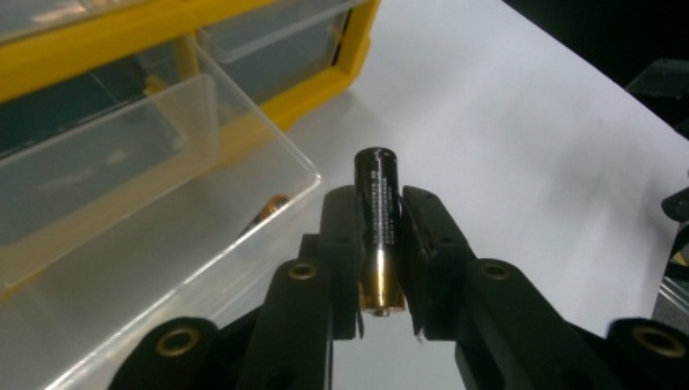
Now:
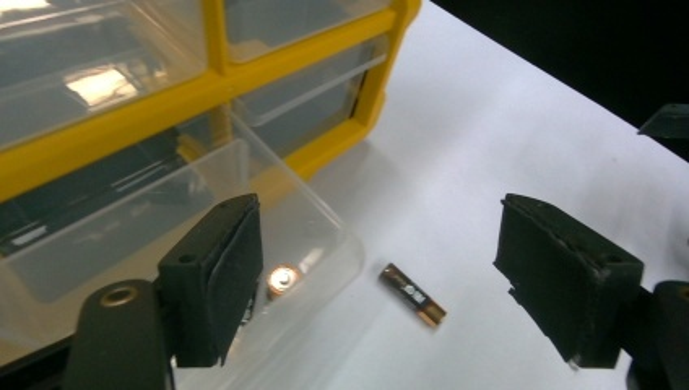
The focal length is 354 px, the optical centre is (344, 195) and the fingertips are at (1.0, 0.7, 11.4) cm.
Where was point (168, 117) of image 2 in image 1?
[124, 43]
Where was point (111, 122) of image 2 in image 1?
[60, 41]
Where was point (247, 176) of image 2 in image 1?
[217, 120]
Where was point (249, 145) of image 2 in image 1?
[216, 82]
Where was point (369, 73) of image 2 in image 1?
[353, 15]
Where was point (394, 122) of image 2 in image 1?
[379, 73]
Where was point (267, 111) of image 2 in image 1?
[237, 46]
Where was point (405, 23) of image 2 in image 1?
out of view
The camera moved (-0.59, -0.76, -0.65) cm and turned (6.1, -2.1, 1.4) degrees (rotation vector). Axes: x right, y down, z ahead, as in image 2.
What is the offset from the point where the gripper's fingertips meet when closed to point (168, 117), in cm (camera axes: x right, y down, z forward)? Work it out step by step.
Match in image 1: (124, 43)
Lens distortion: small
With the camera's turn undone = (124, 43) rotated by (-6.1, 2.1, -1.4) degrees = (146, 93)
Shift in y = 93 − 117 = -24 px
Pixels from centre = 93 − 195 = -102 px
Depth = (focal length × move down − pixels from centre × move ahead) / shift = (354 × (-0.76) − (-102) × (-0.65)) / (-24) = (-269.04 − 66.3) / (-24) = -335.34 / (-24) = 14.0 cm
Right of the camera = (x − centre x) × depth / focal length = (168 − 344) × 14.0 / 354 = -7.0 cm
Down from the camera = (y − centre y) × depth / focal length = (117 − 195) × 14.0 / 354 = -3.1 cm
Offset = (right, down, depth) − fingertips = (-7.0, -3.1, 14.0) − (1.0, 0.7, 11.4) = (-8.0, -3.8, 2.6) cm
Between the fingers? no
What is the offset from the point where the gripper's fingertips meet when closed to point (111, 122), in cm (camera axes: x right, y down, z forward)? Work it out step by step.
Match in image 1: (60, 41)
Lens distortion: small
With the camera's turn undone = (60, 41) rotated by (-6.1, 2.1, -1.4) degrees = (88, 94)
Shift in y = 94 − 122 = -28 px
Pixels from centre = 94 − 195 = -101 px
Depth = (focal length × move down − pixels from centre × move ahead) / shift = (354 × (-0.76) − (-101) × (-0.65)) / (-28) = (-269.04 − 65.65) / (-28) = -334.69 / (-28) = 12.0 cm
Right of the camera = (x − centre x) × depth / focal length = (111 − 344) × 12.0 / 354 = -7.9 cm
Down from the camera = (y − centre y) × depth / focal length = (122 − 195) × 12.0 / 354 = -2.5 cm
Offset = (right, down, depth) − fingertips = (-7.9, -2.5, 12.0) − (1.0, 0.7, 11.4) = (-8.9, -3.2, 0.6) cm
Between the fingers? no
